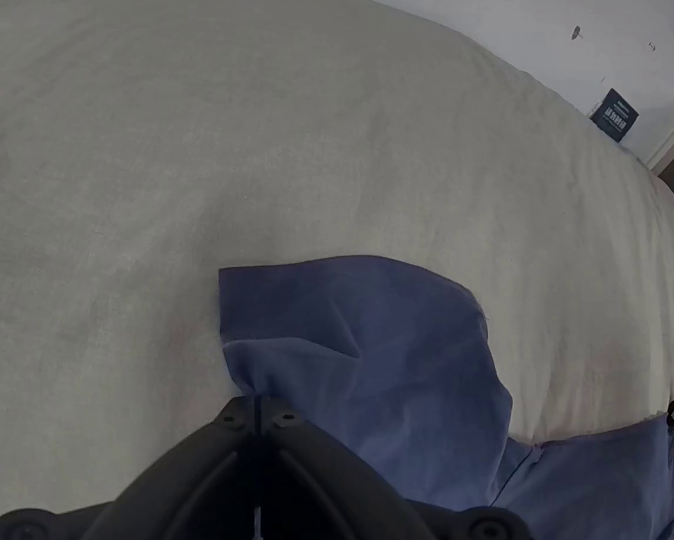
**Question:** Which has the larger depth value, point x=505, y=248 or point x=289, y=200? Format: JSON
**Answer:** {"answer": "point x=505, y=248"}

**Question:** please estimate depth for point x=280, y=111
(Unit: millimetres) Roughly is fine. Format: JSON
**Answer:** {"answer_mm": 255}

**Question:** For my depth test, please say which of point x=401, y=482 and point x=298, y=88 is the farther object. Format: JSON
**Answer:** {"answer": "point x=298, y=88"}

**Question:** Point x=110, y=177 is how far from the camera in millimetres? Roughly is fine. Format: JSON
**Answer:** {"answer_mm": 176}

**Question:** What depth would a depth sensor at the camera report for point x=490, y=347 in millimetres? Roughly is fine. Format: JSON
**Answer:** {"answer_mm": 213}

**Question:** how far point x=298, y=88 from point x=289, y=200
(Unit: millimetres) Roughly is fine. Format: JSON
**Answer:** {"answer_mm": 140}

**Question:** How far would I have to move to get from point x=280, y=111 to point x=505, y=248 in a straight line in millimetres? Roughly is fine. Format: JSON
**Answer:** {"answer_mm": 218}

